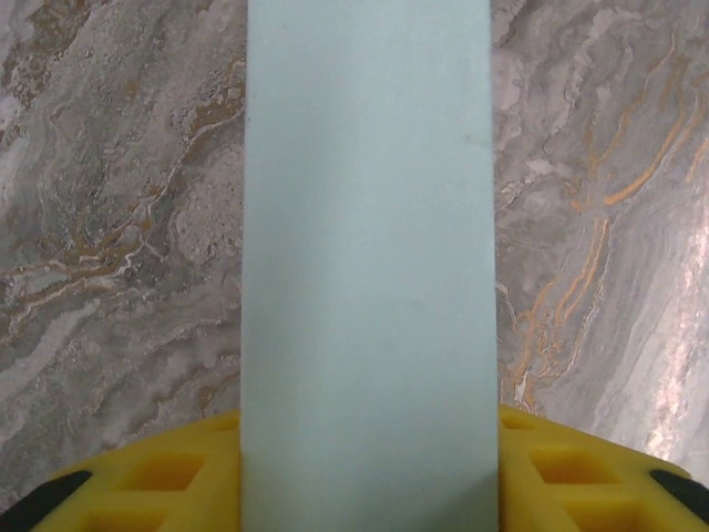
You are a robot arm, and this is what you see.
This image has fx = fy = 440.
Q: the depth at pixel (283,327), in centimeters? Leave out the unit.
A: 6.8
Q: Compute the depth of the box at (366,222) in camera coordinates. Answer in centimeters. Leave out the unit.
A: 6.8
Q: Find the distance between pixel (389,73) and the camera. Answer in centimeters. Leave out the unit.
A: 6.9
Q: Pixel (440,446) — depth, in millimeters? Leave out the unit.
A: 66
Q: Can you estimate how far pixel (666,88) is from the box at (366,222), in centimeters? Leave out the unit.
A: 15.9
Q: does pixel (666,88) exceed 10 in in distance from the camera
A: no
